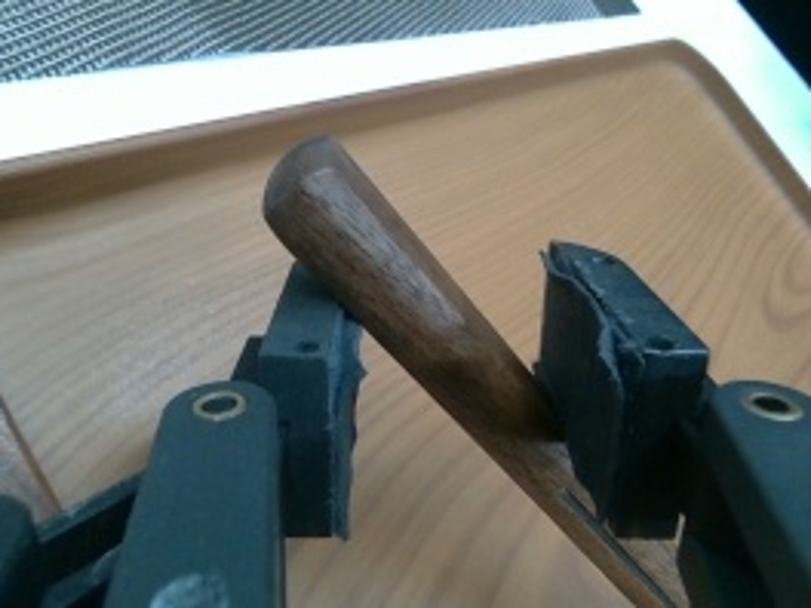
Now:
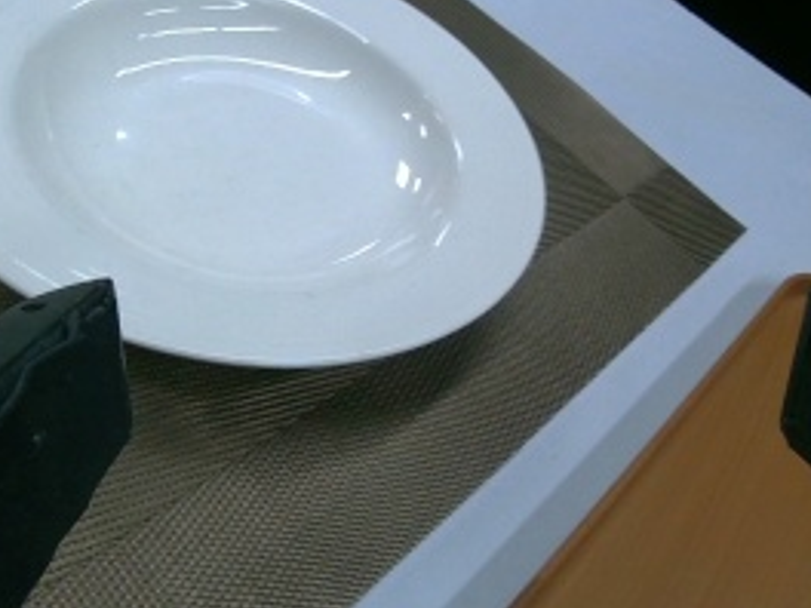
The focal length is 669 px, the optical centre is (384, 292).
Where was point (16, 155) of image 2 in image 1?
out of view
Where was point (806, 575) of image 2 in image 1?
[647, 225]
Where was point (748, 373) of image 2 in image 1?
[626, 91]
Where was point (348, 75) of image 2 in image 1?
out of view
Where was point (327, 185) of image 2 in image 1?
out of view
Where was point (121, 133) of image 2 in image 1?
out of view
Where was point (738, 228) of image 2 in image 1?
[635, 11]
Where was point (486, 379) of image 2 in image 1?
out of view
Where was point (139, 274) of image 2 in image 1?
out of view
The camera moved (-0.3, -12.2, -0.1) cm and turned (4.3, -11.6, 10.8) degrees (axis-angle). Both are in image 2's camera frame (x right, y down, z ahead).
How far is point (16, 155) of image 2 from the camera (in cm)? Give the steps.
In image 1: out of view, so can't triangulate
Depth ≈ 19.4 cm
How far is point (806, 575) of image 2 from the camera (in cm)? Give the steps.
In image 1: (647, 225)
Lens distortion: small
Corrected for the turn = (647, 225) rotated by (-4.3, 11.6, -10.8) degrees = (801, 204)
Parallax in y = 204 - 575 = -371 px
Pixels from centre = 204 - 292 = -88 px
Depth = (focal length × move down - pixels from centre × move ahead) / parallax = (669 × (-12.2) - (-88) × (-0.1)) / (-371) = (-8161.8 - 8.8) / (-371) = -8170.6 / (-371) = 22.0 cm
